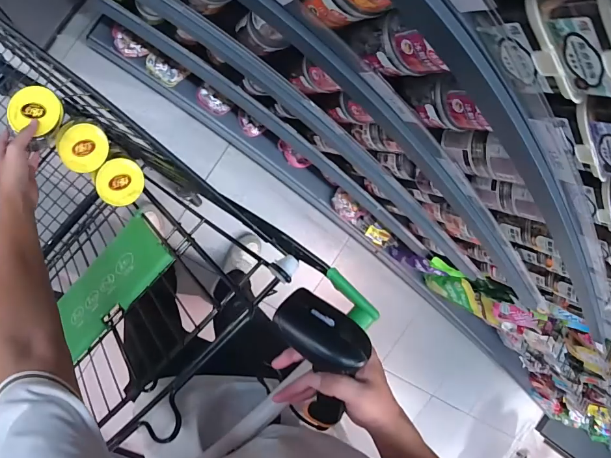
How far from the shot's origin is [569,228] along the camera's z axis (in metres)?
0.46

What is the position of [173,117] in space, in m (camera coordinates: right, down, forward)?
(-0.421, -0.368, 1.217)

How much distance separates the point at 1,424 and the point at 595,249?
0.68 metres

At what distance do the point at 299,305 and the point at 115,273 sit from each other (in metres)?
0.36

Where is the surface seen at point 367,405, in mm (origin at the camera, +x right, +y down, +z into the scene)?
(69, 175, 372)

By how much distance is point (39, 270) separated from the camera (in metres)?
0.36

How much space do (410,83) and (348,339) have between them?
35.3 cm

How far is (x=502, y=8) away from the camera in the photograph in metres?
0.27

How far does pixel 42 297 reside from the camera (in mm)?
335

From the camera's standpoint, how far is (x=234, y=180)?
1320 mm

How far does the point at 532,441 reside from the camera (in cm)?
384.9

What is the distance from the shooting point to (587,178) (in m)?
0.35

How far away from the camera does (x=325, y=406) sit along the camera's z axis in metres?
0.43

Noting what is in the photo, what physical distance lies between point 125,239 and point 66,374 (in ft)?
1.25

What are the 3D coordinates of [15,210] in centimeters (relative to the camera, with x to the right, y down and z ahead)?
(-35.2, -2.5, 39.6)

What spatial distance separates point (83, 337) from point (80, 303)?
6.9 cm

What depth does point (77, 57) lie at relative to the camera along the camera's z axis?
1004 mm
